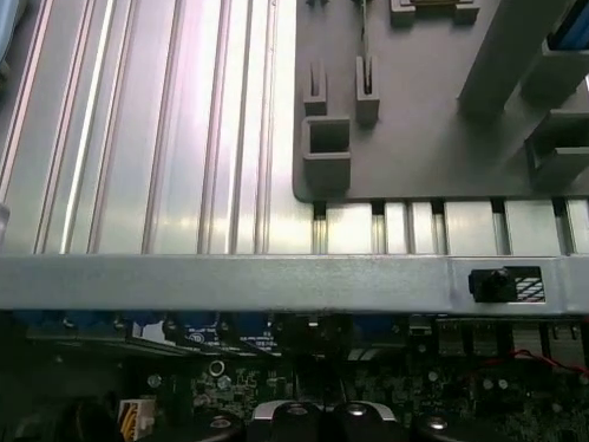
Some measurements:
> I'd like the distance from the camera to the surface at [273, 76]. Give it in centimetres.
~35.9cm.
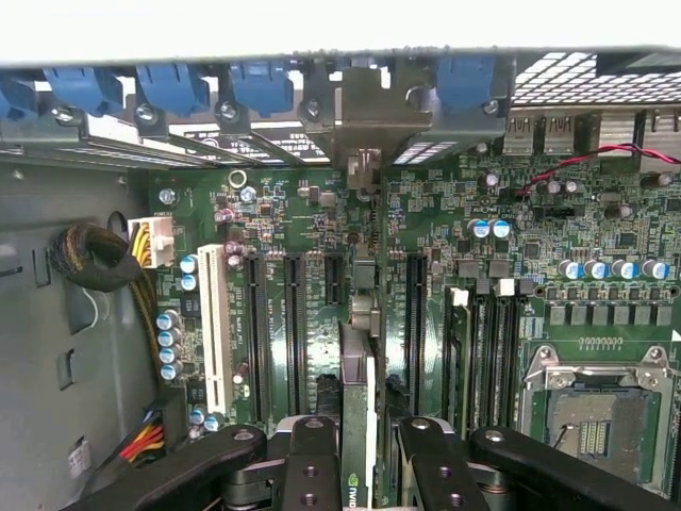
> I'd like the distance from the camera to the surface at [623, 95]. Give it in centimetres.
~14.9cm.
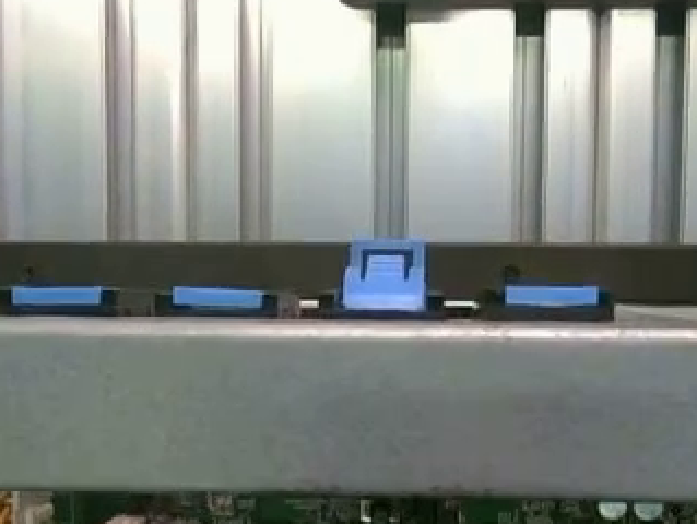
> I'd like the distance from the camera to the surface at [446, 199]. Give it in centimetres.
~25.2cm.
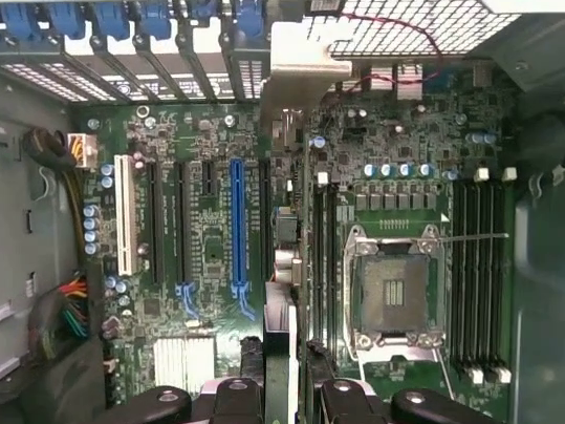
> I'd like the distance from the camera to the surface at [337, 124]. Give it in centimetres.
~30.6cm.
